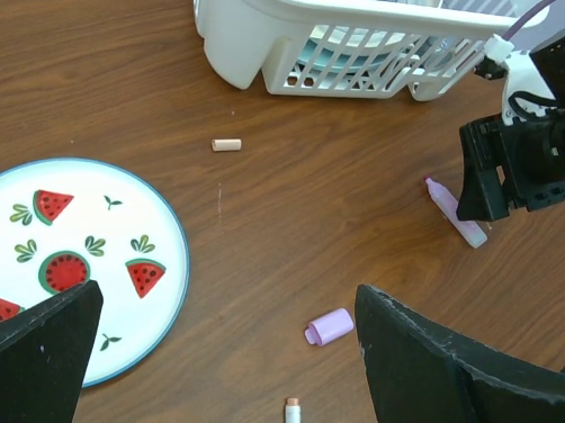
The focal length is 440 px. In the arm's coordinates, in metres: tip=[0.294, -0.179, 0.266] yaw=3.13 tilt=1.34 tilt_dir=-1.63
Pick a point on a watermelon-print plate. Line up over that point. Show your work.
Watermelon-print plate: at (54, 224)
Going straight down, the gripper lands at: (167, 389)
Gap right in the picture ~ -0.113 m
Gap up in the picture ~ 0.134 m
Picture right, in the arm's axes = (cos(yaw), sin(yaw)) = (cos(3.13), sin(3.13)) = (-1.000, 0.012)
Picture up, in the arm's axes = (-sin(yaw), cos(yaw)) = (-0.012, -1.000)
Move = gap right * picture right + gap up * picture up = -0.113 * (-1.000, 0.012) + 0.134 * (-0.012, -1.000) = (0.111, -0.135) m
Target = tip + move = (0.294, -0.179) + (0.111, -0.135) = (0.405, -0.314) m
Length of the move = sqrt(0.111**2 + (-0.135)**2) = 0.175 m
Lined up to begin with (within 0.02 m)? 0.175 >= 0.02, so no
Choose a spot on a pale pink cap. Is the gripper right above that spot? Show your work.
Pale pink cap: at (331, 325)
Going straight down, the gripper lands at: (167, 389)
Gap right in the picture ~ 0.144 m
Gap up in the picture ~ 0.059 m
Picture right, in the arm's axes = (cos(yaw), sin(yaw)) = (cos(3.13), sin(3.13)) = (-1.000, 0.012)
Picture up, in the arm's axes = (-sin(yaw), cos(yaw)) = (-0.012, -1.000)
Move = gap right * picture right + gap up * picture up = 0.144 * (-1.000, 0.012) + 0.059 * (-0.012, -1.000) = (-0.145, -0.057) m
Target = tip + move = (0.294, -0.179) + (-0.145, -0.057) = (0.149, -0.236) m
Length of the move = sqrt((-0.145)**2 + (-0.057)**2) = 0.156 m
Lined up (within 0.02 m)? 0.156 >= 0.02, so no
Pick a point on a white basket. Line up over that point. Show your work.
White basket: at (257, 24)
Going straight down, the gripper lands at: (167, 389)
Gap right in the picture ~ 0.047 m
Gap up in the picture ~ 0.318 m
Picture right, in the arm's axes = (cos(yaw), sin(yaw)) = (cos(3.13), sin(3.13)) = (-1.000, 0.012)
Picture up, in the arm's axes = (-sin(yaw), cos(yaw)) = (-0.012, -1.000)
Move = gap right * picture right + gap up * picture up = 0.047 * (-1.000, 0.012) + 0.318 * (-0.012, -1.000) = (-0.051, -0.317) m
Target = tip + move = (0.294, -0.179) + (-0.051, -0.317) = (0.243, -0.496) m
Length of the move = sqrt((-0.051)**2 + (-0.317)**2) = 0.321 m
Lined up to begin with (within 0.02 m)? 0.321 >= 0.02, so no
